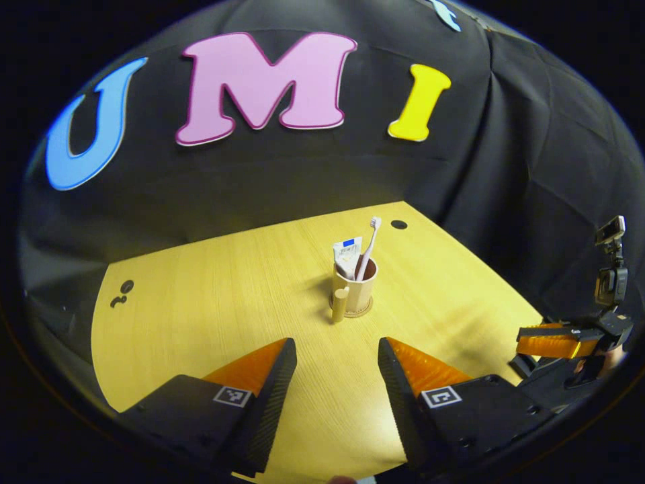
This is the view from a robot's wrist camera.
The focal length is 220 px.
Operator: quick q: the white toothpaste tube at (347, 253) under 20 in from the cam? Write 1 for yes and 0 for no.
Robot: 1
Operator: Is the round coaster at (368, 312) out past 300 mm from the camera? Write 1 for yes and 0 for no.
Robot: 1
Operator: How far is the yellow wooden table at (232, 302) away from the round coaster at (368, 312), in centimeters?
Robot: 28.3
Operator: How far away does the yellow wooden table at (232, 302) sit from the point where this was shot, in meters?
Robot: 0.408
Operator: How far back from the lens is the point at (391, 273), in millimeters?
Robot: 492
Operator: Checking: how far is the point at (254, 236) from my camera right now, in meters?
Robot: 0.589
